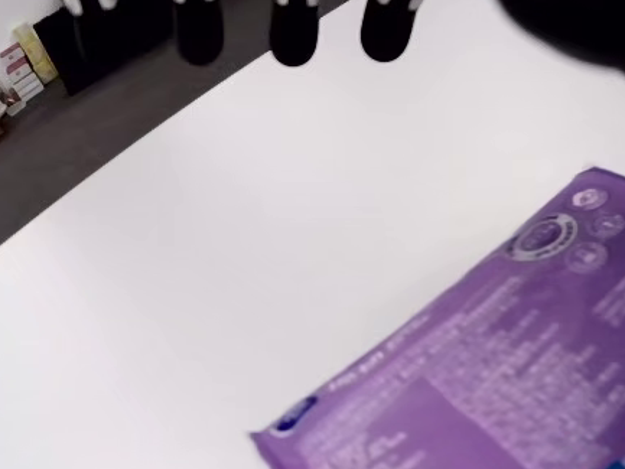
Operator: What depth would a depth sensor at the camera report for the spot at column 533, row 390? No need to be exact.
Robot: About 10 cm.
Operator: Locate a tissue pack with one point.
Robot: column 542, row 383
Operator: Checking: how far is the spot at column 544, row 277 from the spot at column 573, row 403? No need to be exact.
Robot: About 3 cm.
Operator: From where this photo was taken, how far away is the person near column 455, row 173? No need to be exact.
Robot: I don't see a person.
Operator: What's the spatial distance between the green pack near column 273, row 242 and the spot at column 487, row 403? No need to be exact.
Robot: I don't see a green pack.
